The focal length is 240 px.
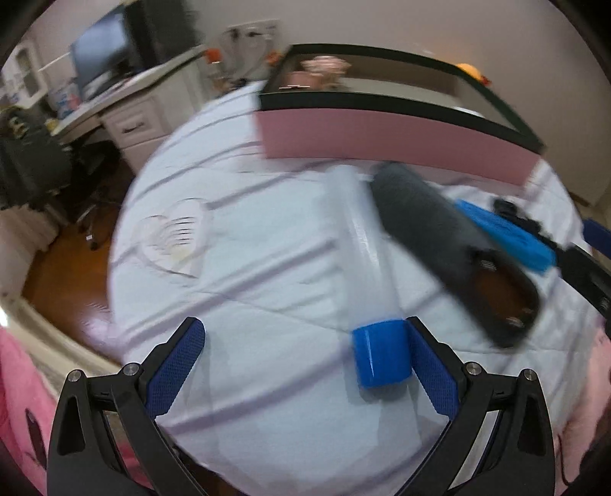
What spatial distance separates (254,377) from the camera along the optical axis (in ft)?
0.336

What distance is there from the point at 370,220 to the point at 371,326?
0.208 feet

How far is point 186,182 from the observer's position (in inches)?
6.99

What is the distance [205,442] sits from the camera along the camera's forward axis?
84 mm

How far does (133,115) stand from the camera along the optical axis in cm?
60.0

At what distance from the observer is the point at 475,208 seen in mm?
137

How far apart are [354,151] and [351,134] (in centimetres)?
1.6

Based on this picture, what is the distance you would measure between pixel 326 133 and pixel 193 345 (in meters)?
0.169

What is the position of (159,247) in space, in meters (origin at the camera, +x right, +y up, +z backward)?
(-0.099, 0.002, -0.145)

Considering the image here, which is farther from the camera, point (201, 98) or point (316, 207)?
point (201, 98)

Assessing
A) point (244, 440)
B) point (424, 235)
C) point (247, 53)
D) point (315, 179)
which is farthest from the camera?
point (247, 53)

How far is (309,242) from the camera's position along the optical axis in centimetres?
14.1

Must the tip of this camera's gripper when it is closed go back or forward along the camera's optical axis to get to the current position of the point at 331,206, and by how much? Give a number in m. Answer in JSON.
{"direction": "forward", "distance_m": 0.021}

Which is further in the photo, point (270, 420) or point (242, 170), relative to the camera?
point (242, 170)

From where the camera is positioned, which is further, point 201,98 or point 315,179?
point 201,98

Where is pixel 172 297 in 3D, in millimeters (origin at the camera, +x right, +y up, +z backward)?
(-78, -28, -127)

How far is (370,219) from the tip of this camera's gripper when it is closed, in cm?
6.8

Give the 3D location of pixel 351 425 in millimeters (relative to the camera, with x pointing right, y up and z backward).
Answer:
(24, -83, -87)

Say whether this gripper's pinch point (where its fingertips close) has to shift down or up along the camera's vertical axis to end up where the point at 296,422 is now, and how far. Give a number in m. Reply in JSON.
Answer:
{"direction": "down", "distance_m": 0.046}

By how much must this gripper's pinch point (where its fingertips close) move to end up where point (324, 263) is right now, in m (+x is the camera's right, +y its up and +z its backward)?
(0.014, 0.028, -0.003)

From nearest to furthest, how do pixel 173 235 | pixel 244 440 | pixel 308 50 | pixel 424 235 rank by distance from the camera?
pixel 244 440 < pixel 424 235 < pixel 173 235 < pixel 308 50

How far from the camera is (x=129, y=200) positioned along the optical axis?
18.0cm

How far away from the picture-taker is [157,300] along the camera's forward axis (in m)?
0.126

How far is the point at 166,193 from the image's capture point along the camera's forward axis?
0.567 ft

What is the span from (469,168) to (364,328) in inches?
7.21

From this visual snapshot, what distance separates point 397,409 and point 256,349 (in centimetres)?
7.8

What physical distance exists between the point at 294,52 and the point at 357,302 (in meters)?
0.363
